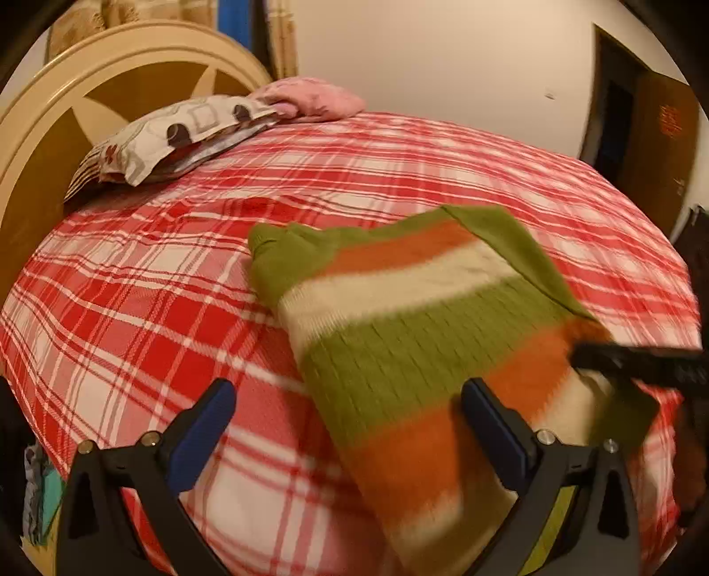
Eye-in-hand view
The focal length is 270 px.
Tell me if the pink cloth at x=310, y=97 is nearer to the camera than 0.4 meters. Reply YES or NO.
NO

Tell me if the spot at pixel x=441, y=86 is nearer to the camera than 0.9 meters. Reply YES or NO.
NO

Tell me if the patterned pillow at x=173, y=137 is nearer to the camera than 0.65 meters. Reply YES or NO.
YES

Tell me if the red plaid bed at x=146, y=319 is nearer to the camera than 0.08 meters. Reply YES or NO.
NO

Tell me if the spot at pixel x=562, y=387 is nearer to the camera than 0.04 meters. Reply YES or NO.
NO

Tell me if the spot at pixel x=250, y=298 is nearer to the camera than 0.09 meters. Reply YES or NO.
NO

